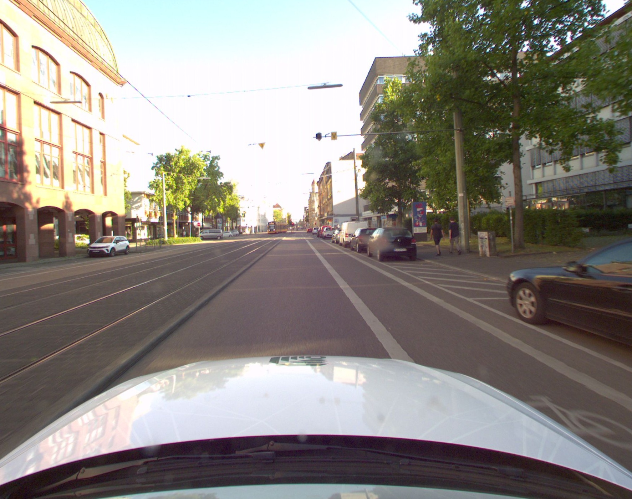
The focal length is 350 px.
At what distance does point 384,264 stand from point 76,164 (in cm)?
2529

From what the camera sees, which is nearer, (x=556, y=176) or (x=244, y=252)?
(x=244, y=252)

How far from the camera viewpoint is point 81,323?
19.9 feet

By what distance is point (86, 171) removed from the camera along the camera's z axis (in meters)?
26.9

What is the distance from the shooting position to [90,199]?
26.6 meters

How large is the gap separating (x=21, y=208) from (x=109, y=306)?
729 inches

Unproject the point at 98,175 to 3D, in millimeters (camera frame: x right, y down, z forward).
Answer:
(-18565, -6177, 27827)

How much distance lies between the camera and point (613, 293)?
13.8ft

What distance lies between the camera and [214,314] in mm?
6583

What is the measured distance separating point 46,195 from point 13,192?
8.89 ft

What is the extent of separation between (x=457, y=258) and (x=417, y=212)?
1188 cm

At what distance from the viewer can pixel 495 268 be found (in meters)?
11.7

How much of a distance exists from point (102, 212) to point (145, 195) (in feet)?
88.1

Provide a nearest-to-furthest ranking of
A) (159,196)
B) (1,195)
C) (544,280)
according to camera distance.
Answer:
(544,280), (1,195), (159,196)

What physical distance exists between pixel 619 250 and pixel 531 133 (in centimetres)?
1180

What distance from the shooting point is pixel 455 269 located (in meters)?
12.2

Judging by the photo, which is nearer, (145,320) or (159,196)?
(145,320)

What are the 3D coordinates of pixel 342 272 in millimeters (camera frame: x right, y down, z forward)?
(863, 759, 12076)

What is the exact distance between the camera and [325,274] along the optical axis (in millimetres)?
11709

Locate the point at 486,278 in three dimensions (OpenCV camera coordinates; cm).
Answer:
(474, 78, 1016)

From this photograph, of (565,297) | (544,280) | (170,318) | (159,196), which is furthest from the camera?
(159,196)

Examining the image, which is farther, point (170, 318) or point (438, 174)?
point (438, 174)

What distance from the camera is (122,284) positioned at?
10.3 metres
